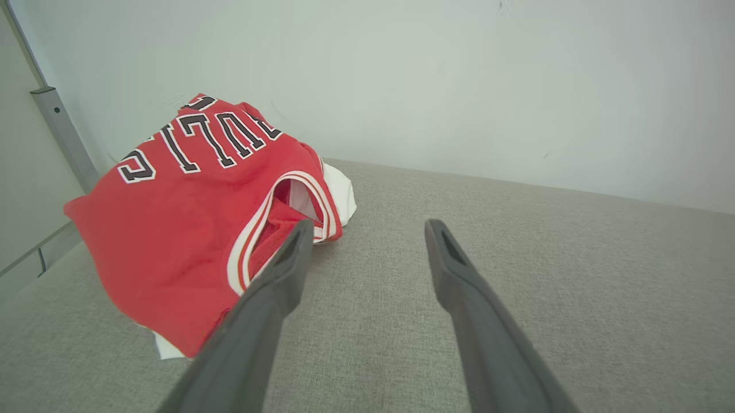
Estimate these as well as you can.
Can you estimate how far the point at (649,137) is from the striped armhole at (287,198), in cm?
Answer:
Best guess: 68.6 cm.
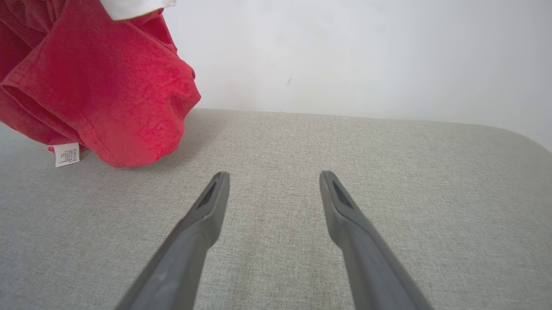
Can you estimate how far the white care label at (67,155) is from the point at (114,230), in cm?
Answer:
Best guess: 15.8 cm.
